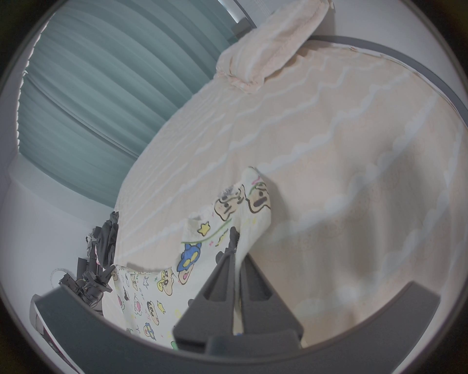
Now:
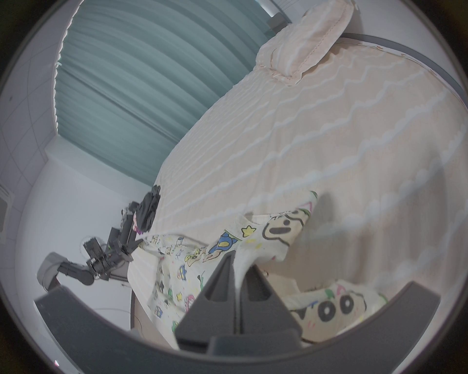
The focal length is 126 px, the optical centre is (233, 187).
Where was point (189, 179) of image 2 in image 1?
[142, 210]
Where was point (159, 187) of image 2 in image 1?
[117, 214]
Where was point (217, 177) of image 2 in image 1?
[167, 214]
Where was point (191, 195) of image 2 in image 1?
[144, 233]
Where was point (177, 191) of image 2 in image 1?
[132, 224]
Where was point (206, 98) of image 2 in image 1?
[166, 110]
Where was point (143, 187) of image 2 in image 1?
[106, 209]
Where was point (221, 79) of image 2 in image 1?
[181, 89]
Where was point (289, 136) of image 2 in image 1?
[249, 162]
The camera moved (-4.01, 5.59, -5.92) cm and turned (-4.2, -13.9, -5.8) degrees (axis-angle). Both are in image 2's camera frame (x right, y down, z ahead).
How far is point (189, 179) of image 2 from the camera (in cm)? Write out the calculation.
Match in image 1: (142, 210)
Lens distortion: too large to triangulate
Depth by eye ≈ 51.0 cm
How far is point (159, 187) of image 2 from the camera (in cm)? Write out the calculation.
Match in image 1: (117, 214)
Lens distortion: too large to triangulate
Depth by eye ≈ 93.5 cm
